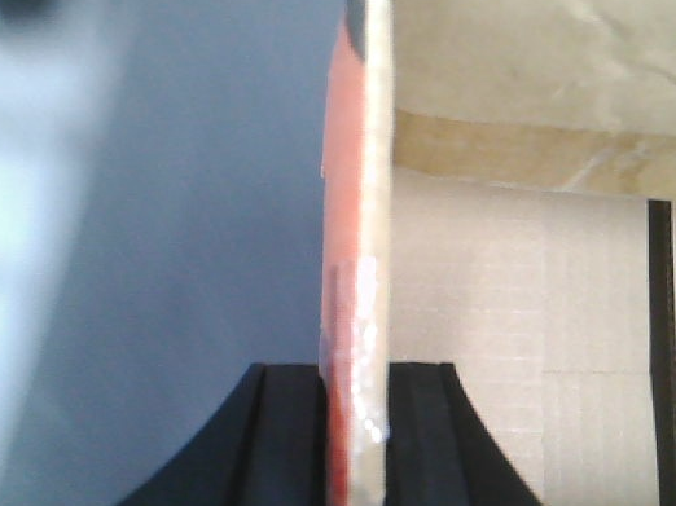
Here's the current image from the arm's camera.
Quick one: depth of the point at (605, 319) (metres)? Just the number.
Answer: 0.273
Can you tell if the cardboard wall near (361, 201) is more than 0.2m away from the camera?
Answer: No.
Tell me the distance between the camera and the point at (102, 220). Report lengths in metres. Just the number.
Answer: 0.443
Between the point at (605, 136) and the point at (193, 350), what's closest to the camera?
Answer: point at (605, 136)
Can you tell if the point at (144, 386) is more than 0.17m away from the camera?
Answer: Yes.
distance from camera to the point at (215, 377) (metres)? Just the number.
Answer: 0.397
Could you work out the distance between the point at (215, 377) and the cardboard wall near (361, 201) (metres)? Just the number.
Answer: 0.329
